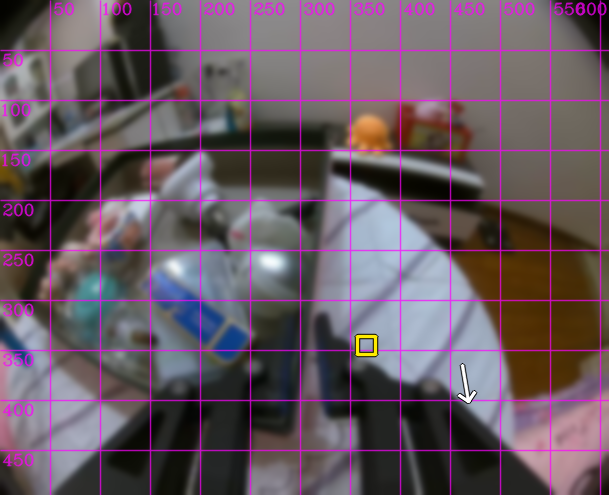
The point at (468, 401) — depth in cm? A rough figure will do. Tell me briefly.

The distance between the lens and the point at (468, 401) is 10 centimetres.

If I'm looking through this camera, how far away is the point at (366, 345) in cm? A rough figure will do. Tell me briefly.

Seen from the camera, the point at (366, 345) lies at a depth of 14 centimetres.

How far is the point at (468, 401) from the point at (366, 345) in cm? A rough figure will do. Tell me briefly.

The point at (468, 401) and the point at (366, 345) are 8 centimetres apart.

